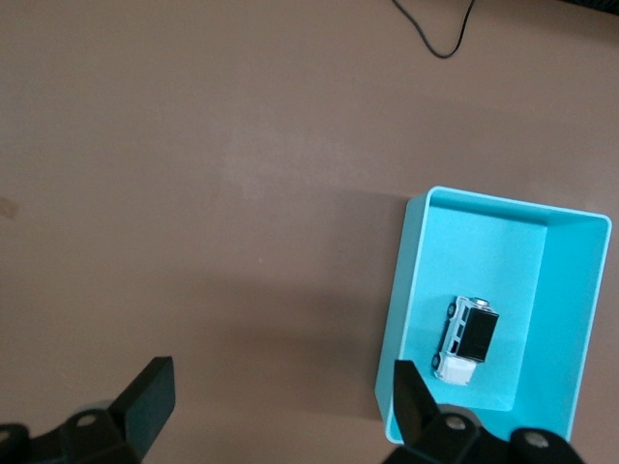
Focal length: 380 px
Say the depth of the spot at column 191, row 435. 54.3 centimeters
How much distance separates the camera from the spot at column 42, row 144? 50.7 centimeters
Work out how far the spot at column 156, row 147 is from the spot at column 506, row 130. 50.7 centimeters
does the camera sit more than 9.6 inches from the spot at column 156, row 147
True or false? true
